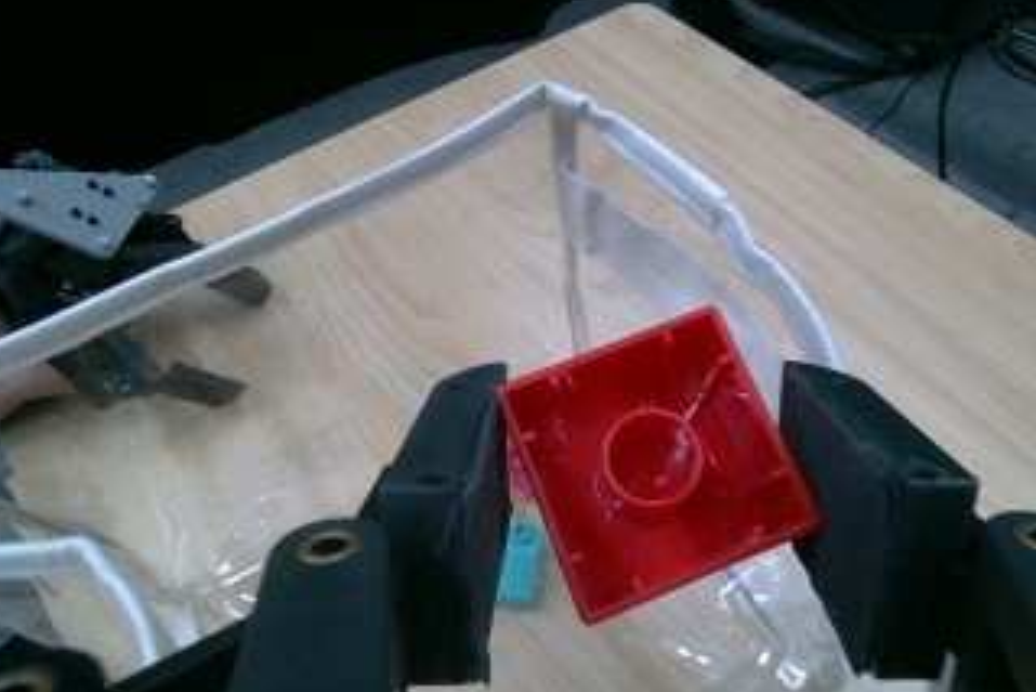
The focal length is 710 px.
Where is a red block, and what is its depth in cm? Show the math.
Location: (657, 466)
Edges: (541, 506), (763, 413)
Span in pixels = √((763 - 541)² + (506 - 413)²) = 241 px
Actual span ≈ 3.2 cm
Depth = focal length × actual span / span in pixels = 710 × 3.2 / 241 = 9.4 cm
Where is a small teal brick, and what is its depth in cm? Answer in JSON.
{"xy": [521, 579], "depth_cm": 33.0}
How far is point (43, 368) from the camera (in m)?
0.396
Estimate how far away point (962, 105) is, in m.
1.591
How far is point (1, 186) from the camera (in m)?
0.317
